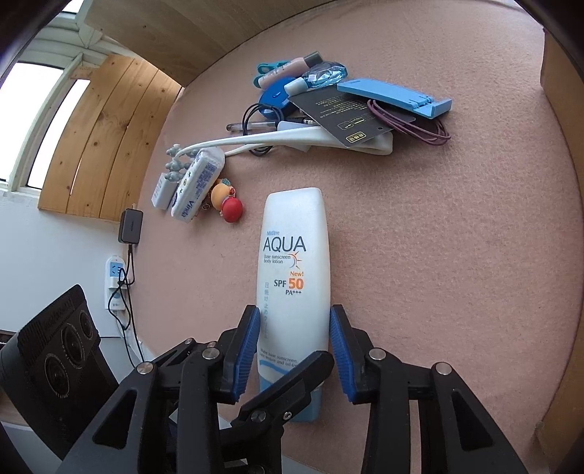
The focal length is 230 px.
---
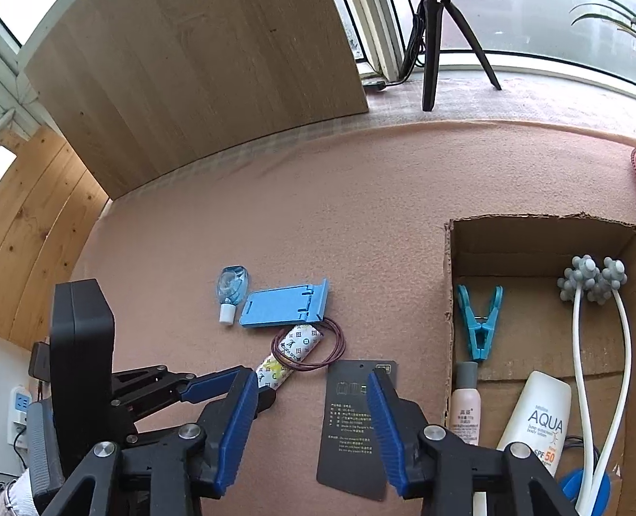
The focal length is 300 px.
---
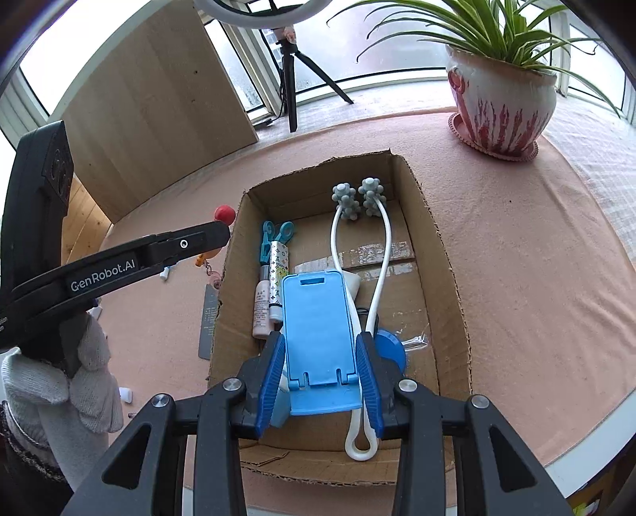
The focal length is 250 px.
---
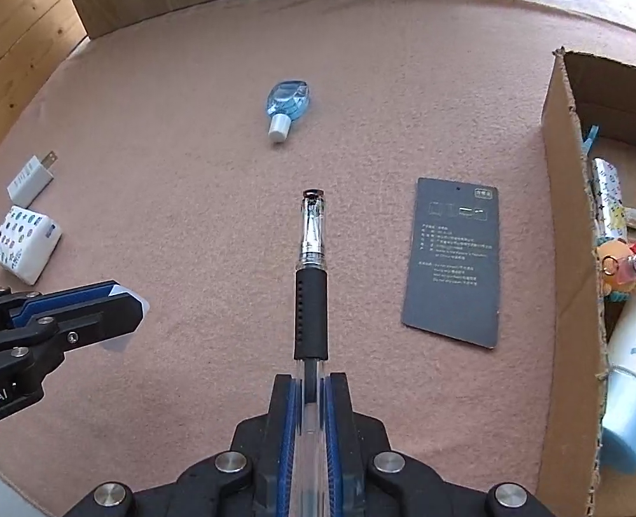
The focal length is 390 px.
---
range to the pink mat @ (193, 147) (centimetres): 29
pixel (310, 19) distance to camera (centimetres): 35
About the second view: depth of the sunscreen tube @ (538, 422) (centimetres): 12
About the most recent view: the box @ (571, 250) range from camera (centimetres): 16
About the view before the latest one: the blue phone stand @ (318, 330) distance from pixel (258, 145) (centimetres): 44
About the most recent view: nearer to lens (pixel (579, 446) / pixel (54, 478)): pixel (579, 446)
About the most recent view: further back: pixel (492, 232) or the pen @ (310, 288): pixel (492, 232)
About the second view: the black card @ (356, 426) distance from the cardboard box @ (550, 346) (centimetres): 15
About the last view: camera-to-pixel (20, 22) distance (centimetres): 40
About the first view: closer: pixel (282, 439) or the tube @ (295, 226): tube @ (295, 226)
